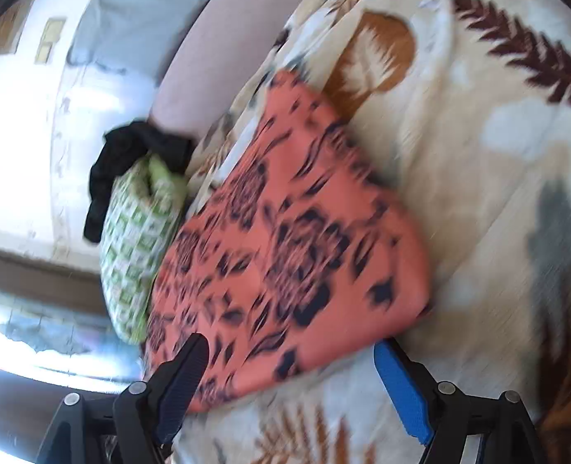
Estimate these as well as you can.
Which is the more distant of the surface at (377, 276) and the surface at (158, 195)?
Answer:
The surface at (158, 195) is the farther one.
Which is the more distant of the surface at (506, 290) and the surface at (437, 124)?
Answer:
The surface at (437, 124) is the farther one.
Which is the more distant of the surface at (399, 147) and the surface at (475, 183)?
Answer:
The surface at (399, 147) is the farther one.
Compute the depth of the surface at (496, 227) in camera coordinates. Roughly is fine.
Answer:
The surface at (496, 227) sits about 7cm away.
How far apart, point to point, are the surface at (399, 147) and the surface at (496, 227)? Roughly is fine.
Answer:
Just about 7cm.
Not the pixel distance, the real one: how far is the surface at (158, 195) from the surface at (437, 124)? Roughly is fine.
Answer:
Close to 47cm.
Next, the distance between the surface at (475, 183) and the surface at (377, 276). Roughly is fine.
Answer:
Looks like 6cm.
